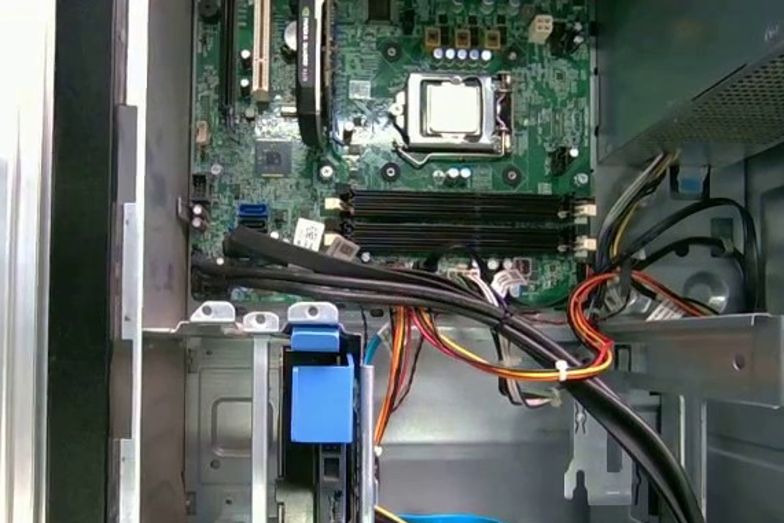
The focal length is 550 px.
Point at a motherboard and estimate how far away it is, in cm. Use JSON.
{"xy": [409, 133], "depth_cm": 32.6}
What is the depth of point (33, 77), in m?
0.340
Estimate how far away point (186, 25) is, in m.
0.311
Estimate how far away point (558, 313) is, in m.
0.332
